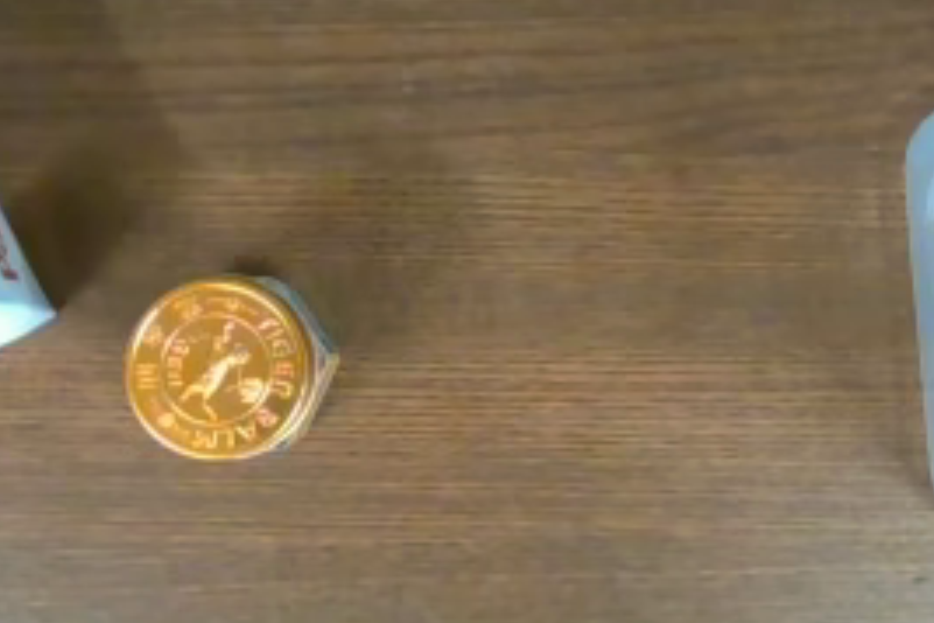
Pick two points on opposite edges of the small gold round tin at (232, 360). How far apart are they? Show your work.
True span ~ 3.8 cm
Edges: (232, 278), (232, 460)
Apparent span = 460 - 278 = 182 px
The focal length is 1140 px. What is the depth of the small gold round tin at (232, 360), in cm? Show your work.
Distance from the camera = focal length * true span / apparent span = 1140 * 3.8 / 182 = 23.8 cm
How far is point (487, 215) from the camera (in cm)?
29.6
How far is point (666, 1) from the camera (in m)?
0.30
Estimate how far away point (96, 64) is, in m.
0.29
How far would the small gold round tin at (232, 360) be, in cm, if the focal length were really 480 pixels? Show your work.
Distance from the camera = focal length * true span / apparent span = 480 * 3.8 / 182 = 10.0 cm
